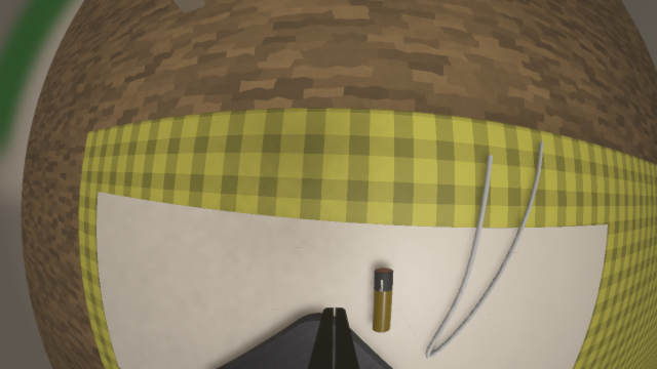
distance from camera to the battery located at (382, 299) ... 16 cm.
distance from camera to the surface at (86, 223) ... 21 cm.
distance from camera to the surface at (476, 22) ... 97 cm.
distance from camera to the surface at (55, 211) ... 118 cm.
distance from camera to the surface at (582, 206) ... 16 cm.
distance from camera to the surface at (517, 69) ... 93 cm.
